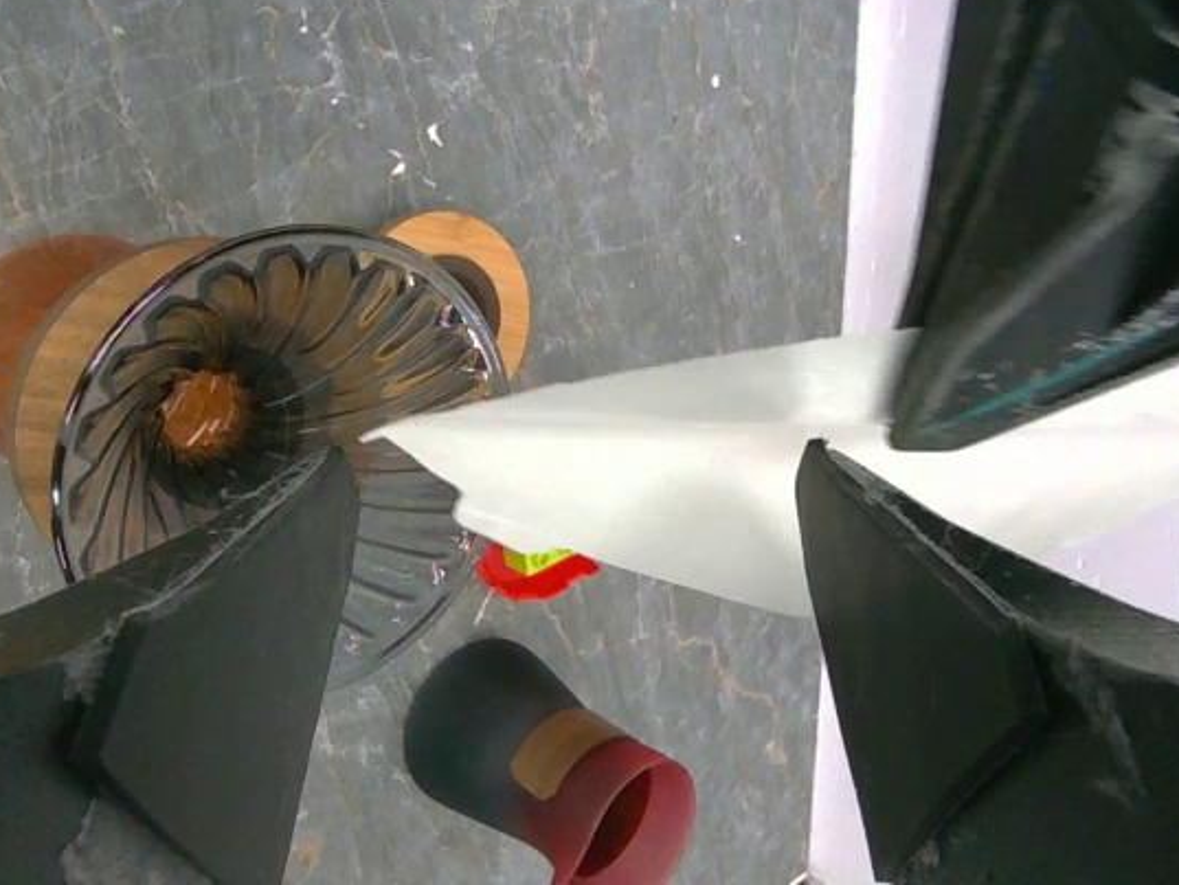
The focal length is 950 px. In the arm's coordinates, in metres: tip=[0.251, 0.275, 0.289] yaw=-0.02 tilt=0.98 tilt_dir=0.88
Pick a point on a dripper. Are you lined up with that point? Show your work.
Dripper: at (251, 389)
Spot straight below the gripper: (517, 448)
Offset right in the picture ~ 0.012 m (measured in the arm's xy plane; from this camera angle, the point appears left of the landing spot)
Offset up in the picture ~ -0.014 m (measured in the arm's xy plane; from this camera angle, the point appears above the landing spot)
Picture right, in the arm's axes = (cos(yaw), sin(yaw)) = (cos(-0.02), sin(-0.02)) = (1.000, -0.020)
Picture up, in the arm's axes = (-sin(yaw), cos(yaw)) = (0.020, 1.000)
Move = offset right * picture right + offset up * picture up = 0.012 * (1.000, -0.020) + (-0.014) * (0.020, 1.000) = (0.012, -0.014) m
Target = tip + move = (0.251, 0.275) + (0.012, -0.014) = (0.263, 0.261) m
Length of the move = sqrt(0.012**2 + (-0.014)**2) = 0.018 m
Lined up (within 0.02 m)? 0.018 < 0.02, so yes
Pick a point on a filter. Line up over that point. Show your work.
Filter: at (681, 466)
Spot straight below the gripper: (517, 448)
Offset right in the picture ~ 0.022 m
Offset up in the picture ~ -0.005 m
Picture right, in the arm's axes = (cos(yaw), sin(yaw)) = (cos(-0.02), sin(-0.02)) = (1.000, -0.020)
Picture up, in the arm's axes = (-sin(yaw), cos(yaw)) = (0.020, 1.000)
Move = offset right * picture right + offset up * picture up = 0.022 * (1.000, -0.020) + (-0.005) * (0.020, 1.000) = (0.022, -0.005) m
Target = tip + move = (0.251, 0.275) + (0.022, -0.005) = (0.273, 0.270) m
Length of the move = sqrt(0.022**2 + (-0.005)**2) = 0.023 m
Lined up before moving (within 0.02 m)? 0.023 >= 0.02, so no
